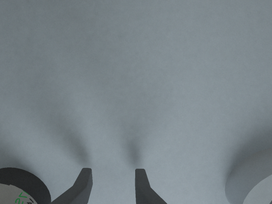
Question: How far does point (174, 187) lie from the point of view of this shot, in cm? A rough figure will do. Don't use digits.
Answer: Thirteen centimetres

Question: How far does point (5, 158) lie from the point of view of this shot, in cm? A rough figure will do. Don't use digits.
Answer: Twelve centimetres

Question: How far does point (227, 24) lie from the point of view of this shot, in cm? A rough figure will do. Don't use digits.
Answer: Ten centimetres

Question: How far does point (151, 183) lie from the point of view of this shot, in cm? A rough figure will do. Don't use digits.
Answer: Thirteen centimetres

Question: How far does point (28, 150) lie from the point of view of this shot, in cm? A rough figure will do. Don't use digits.
Answer: Twelve centimetres

Question: How far does point (11, 106) lie from the point of view of this shot, in cm? A rough figure will do. Don't use digits.
Answer: Eleven centimetres

Question: Calculate the distance from point (11, 106) to point (227, 24). I need it in cm. A rough figure will do. Don't use digits.
Answer: Fifteen centimetres

